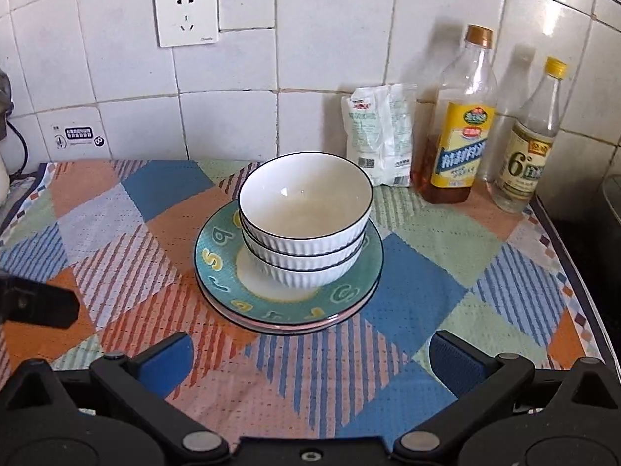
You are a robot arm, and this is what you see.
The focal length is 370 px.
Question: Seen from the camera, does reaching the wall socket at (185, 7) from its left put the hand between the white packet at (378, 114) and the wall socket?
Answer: no

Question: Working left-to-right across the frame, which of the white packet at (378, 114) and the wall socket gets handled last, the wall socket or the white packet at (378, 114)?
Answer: the white packet

